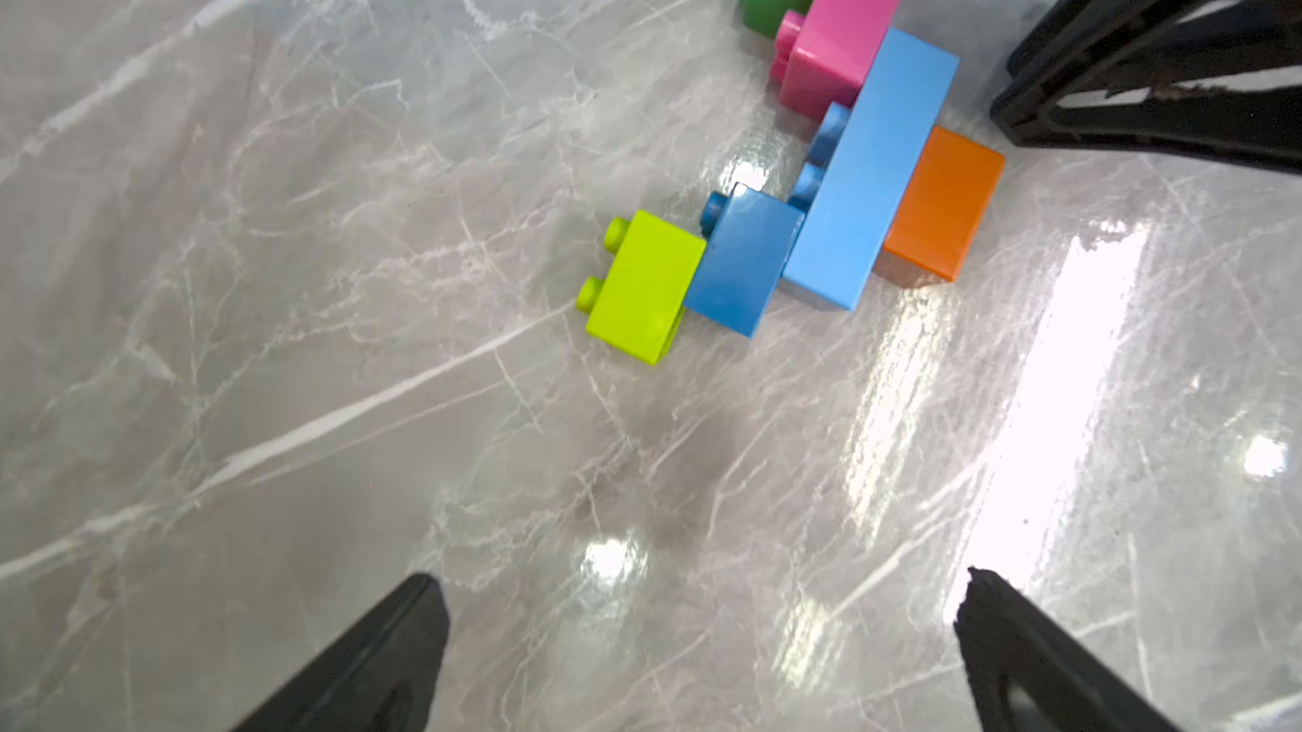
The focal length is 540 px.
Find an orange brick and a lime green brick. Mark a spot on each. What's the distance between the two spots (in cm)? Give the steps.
Orange brick: pixel (959, 169), depth: about 13.1 cm
Lime green brick: pixel (633, 302), depth: about 13.3 cm
Offset in the image plane: about 8.5 cm
Depth offset = 13.3 - 13.1 = 0.2 cm
Distance = sqrt(offset in the image plane^2 + depth offset^2) = sqrt(8.5^2 + 0.2^2) = 8.5 cm
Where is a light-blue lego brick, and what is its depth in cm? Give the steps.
Pixel: (852, 193)
Opposite edges: (803, 296), (915, 38)
Span in pixels = sqrt((915 - 803)^2 + (296 - 38)^2) = 281 px
True span: about 6.5 cm
Depth = focal length * true span / span in pixels = 540 * 6.5 / 281 = 12.5 cm
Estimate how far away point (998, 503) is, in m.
0.158
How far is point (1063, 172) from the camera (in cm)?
16.1
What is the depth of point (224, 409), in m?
0.167
